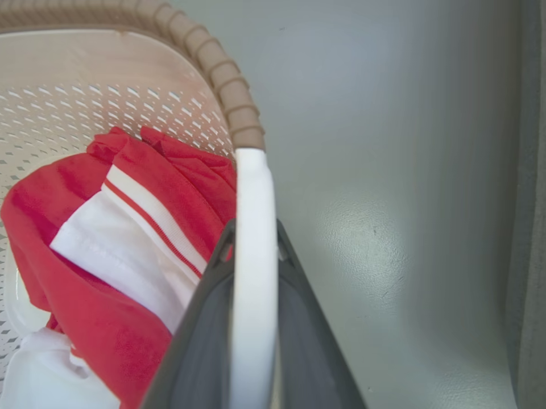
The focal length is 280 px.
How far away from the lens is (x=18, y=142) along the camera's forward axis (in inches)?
7.82

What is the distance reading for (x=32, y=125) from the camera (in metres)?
0.183

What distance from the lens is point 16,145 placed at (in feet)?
0.660

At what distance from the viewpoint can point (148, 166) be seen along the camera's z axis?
158mm

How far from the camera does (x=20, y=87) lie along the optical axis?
0.144 m

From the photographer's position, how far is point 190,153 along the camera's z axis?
18.0cm

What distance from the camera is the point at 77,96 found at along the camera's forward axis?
151 mm

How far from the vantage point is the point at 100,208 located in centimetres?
14.4

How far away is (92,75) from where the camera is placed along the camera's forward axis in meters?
0.134

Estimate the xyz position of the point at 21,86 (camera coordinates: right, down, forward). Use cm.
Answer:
(-14.5, -6.8, 14.3)
